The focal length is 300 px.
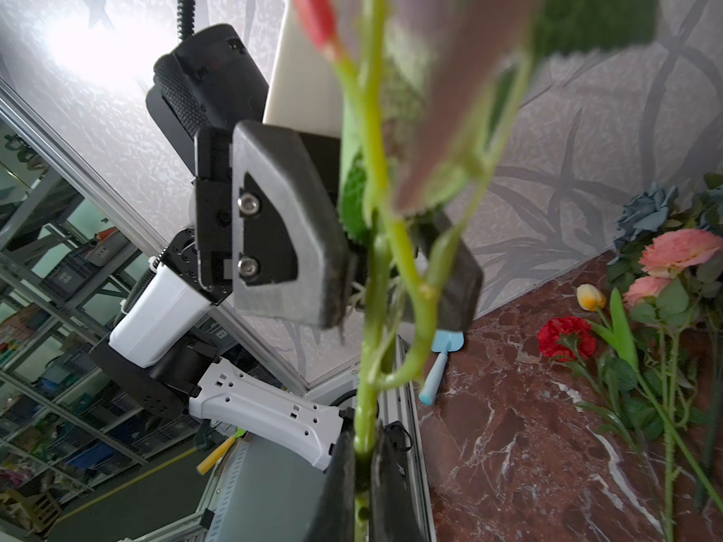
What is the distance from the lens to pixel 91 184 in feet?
1.88

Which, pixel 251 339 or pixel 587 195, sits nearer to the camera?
pixel 587 195

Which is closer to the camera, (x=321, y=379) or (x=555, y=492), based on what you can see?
(x=555, y=492)

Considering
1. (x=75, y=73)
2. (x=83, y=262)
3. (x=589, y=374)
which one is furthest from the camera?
(x=83, y=262)

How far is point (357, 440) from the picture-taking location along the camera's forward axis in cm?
8.4

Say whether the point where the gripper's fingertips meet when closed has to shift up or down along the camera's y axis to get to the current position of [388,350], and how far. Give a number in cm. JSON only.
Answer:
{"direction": "up", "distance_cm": 3.1}

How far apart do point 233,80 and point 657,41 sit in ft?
2.14

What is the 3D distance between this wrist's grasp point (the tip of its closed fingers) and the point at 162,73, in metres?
0.20

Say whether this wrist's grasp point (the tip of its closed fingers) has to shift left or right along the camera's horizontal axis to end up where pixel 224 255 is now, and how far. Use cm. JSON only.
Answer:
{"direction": "left", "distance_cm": 6.2}

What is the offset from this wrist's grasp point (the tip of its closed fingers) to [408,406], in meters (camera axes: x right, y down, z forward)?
(0.091, 0.192, 0.490)

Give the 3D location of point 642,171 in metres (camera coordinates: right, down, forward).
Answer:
(0.516, -0.169, 0.560)

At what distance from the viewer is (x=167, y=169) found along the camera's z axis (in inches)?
22.90

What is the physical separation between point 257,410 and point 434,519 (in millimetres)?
278

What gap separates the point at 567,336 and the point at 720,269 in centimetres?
17.4

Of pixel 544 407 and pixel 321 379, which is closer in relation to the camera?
pixel 544 407

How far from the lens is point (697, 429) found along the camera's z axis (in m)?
0.32

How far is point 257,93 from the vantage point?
17.7cm

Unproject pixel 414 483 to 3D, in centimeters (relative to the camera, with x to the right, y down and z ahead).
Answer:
(8.0, 30.3, 46.2)

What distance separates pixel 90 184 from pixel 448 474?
30.69 inches

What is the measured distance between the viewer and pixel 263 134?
91 millimetres

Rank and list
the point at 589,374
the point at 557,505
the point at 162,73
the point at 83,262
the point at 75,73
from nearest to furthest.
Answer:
the point at 162,73, the point at 557,505, the point at 589,374, the point at 75,73, the point at 83,262

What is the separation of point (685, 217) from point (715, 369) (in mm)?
194

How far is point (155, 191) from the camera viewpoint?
60.1 centimetres

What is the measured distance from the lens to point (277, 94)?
107 mm

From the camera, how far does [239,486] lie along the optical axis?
2.279 feet

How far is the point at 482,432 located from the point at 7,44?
0.95 m

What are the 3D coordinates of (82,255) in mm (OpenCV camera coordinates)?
(-1865, -96, 2026)
